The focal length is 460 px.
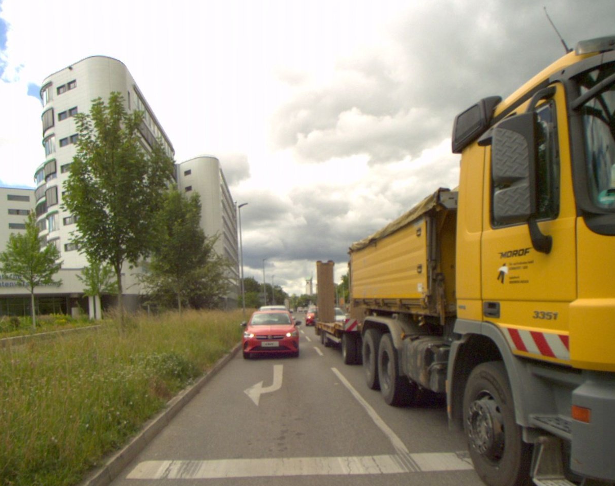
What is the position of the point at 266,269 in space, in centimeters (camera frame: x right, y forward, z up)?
(-621, 6611, -394)

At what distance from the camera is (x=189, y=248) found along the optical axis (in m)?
20.8

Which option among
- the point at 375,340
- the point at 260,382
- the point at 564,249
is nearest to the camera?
the point at 564,249

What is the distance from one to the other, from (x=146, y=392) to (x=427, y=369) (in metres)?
3.84

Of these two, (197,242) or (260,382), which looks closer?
(260,382)

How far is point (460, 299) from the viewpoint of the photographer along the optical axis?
3.99 metres

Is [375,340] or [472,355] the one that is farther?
[375,340]

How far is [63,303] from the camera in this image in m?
50.7

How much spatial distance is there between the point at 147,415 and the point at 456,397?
3.91 metres

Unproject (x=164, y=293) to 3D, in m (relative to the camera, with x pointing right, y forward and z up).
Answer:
(-9.21, 28.74, -3.18)

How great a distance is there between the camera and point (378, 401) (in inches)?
301

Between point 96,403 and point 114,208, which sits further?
point 114,208

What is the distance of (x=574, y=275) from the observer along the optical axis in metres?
2.73

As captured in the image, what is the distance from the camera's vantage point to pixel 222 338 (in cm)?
1603

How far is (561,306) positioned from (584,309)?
0.11 metres

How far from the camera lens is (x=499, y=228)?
3062 mm

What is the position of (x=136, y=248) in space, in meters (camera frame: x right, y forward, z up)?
(-4.63, 12.19, -0.15)

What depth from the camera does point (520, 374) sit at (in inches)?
123

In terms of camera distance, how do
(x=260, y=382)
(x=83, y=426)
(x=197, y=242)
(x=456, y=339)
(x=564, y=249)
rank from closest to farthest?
(x=564, y=249) → (x=456, y=339) → (x=83, y=426) → (x=260, y=382) → (x=197, y=242)

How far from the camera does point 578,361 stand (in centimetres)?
260

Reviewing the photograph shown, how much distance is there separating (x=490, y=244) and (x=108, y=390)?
4634 mm

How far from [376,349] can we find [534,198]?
187 inches

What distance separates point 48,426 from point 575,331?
4.26m
